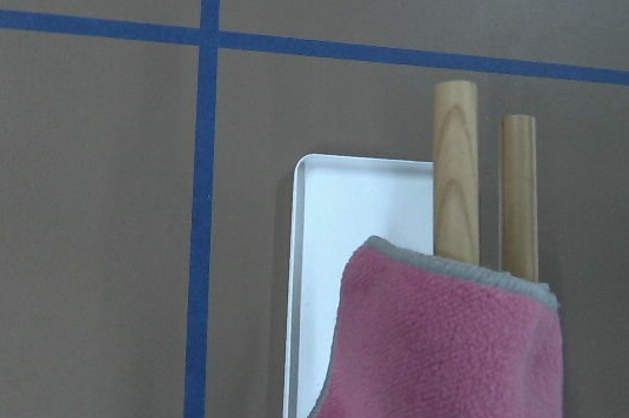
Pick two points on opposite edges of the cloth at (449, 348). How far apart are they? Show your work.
Actual size: about 8.5 cm
Opposite edges: (332, 348), (561, 348)
Size in the image = 561 - 332 = 229 px
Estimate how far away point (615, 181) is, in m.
0.35
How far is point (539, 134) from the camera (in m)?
0.34
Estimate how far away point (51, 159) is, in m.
0.28
